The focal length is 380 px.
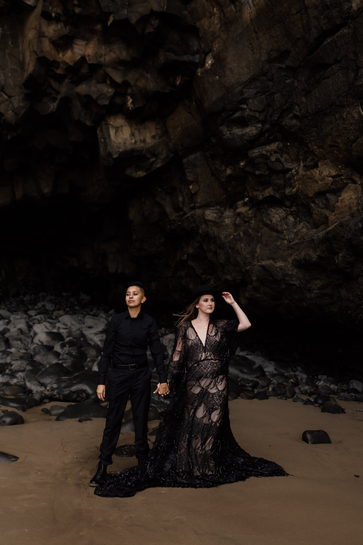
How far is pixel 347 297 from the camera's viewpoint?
5859 millimetres

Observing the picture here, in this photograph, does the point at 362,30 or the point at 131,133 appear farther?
the point at 131,133

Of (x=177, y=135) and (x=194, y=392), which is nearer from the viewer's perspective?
(x=194, y=392)

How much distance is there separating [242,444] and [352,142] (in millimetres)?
4430

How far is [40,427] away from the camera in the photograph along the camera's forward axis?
15.8ft

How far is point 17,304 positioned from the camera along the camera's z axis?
13.5 metres

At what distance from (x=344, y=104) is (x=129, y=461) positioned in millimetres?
5493

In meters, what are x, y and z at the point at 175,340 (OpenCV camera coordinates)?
(-0.06, 0.67, 3.75)

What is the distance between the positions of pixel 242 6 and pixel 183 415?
6.60 meters

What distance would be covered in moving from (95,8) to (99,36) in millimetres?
475

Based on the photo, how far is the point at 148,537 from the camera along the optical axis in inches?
100

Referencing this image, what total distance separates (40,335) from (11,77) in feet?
19.8

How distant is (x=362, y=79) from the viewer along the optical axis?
17.3 feet

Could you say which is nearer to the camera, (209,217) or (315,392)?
(315,392)

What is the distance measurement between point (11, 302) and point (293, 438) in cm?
1195

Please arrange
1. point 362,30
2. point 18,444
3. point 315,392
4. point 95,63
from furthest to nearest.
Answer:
point 95,63 → point 315,392 → point 362,30 → point 18,444

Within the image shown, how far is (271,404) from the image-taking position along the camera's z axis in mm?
5840

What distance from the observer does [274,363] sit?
7.78m

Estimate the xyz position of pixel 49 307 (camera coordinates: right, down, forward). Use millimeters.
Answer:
(-4640, 1223, 13383)

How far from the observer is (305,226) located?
21.2 ft

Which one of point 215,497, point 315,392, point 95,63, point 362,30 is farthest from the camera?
point 95,63

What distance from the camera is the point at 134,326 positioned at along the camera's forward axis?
369cm

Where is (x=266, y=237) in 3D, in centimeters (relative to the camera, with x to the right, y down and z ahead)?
(157, -64, 700)
